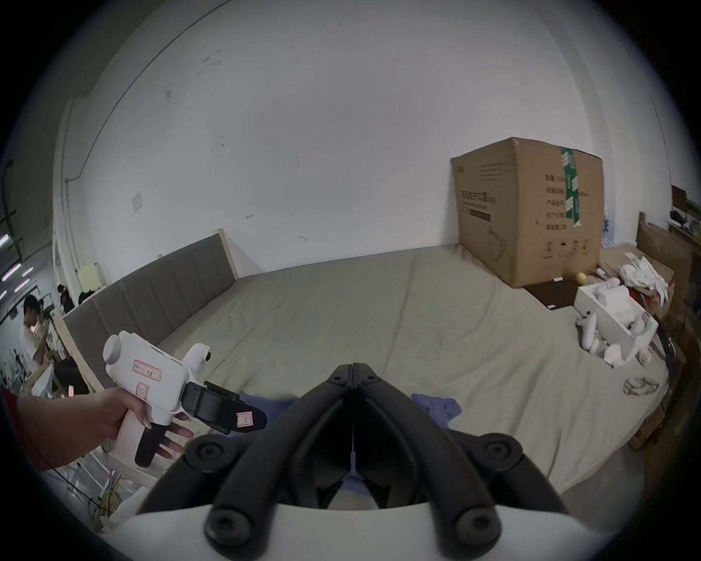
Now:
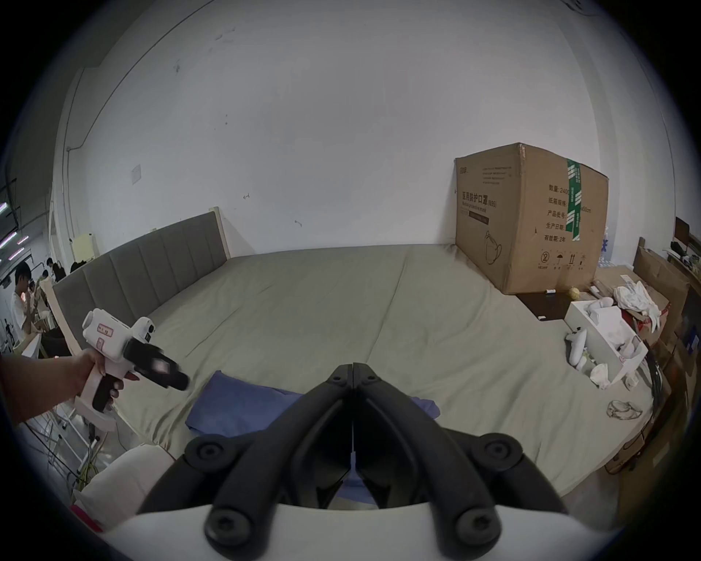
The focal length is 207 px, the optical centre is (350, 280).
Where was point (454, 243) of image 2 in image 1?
[458, 243]
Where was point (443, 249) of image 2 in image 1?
[448, 250]
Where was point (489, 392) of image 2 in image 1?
[507, 385]
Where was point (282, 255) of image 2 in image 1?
[290, 271]
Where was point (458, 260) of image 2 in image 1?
[464, 259]
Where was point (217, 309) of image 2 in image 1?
[232, 330]
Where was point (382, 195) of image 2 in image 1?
[383, 203]
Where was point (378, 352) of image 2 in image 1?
[396, 358]
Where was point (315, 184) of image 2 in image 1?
[316, 199]
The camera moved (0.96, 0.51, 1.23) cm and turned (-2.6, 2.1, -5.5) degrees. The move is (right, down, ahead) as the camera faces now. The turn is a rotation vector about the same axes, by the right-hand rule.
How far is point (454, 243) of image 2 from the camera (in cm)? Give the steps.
Same point in image 1: (458, 243)
Lens distortion: too large to triangulate
Depth ~ 111.9 cm
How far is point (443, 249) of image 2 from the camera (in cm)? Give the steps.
Same point in image 1: (448, 250)
Lens distortion: too large to triangulate
Depth ~ 102.8 cm
